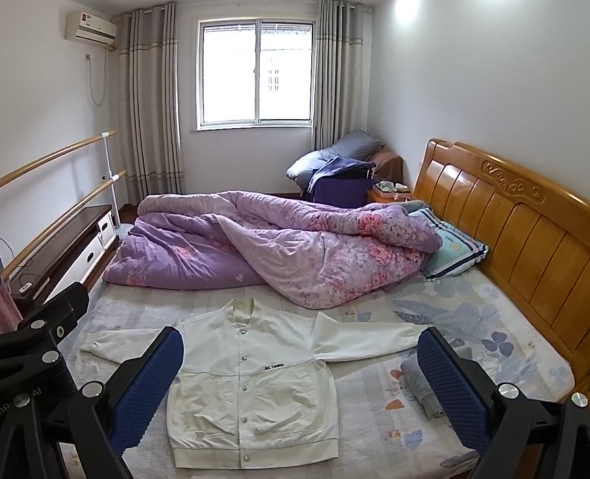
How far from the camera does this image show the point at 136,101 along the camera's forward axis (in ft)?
8.442

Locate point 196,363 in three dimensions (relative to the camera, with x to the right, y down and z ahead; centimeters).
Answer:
(-29.8, 37.3, 79.1)

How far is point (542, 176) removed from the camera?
93.4cm

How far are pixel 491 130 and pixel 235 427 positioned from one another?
177.0 centimetres

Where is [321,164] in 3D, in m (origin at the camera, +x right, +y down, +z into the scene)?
(0.241, -0.677, 2.574)

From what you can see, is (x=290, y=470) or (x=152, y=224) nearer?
(x=290, y=470)

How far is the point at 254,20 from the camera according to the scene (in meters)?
2.511

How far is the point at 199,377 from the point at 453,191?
5.228 ft

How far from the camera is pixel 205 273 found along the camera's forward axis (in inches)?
45.93

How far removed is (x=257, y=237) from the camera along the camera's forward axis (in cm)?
127.2

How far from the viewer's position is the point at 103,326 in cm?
88.7

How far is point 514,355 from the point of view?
0.771m

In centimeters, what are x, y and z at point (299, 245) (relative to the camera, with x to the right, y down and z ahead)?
(1.8, 2.3, 121.8)

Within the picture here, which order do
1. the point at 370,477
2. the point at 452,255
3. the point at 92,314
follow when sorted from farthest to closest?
1. the point at 452,255
2. the point at 92,314
3. the point at 370,477

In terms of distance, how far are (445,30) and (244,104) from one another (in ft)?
7.316

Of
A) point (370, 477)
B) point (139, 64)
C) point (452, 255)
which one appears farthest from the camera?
point (139, 64)

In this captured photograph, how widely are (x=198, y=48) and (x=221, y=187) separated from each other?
164.1cm

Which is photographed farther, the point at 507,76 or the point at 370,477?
the point at 507,76

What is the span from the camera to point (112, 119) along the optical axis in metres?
2.629

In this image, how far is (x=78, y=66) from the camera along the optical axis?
5.773 ft

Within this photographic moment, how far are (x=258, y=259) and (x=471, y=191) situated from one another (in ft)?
3.875

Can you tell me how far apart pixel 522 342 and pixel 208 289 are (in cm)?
127.4

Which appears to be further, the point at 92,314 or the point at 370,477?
the point at 92,314
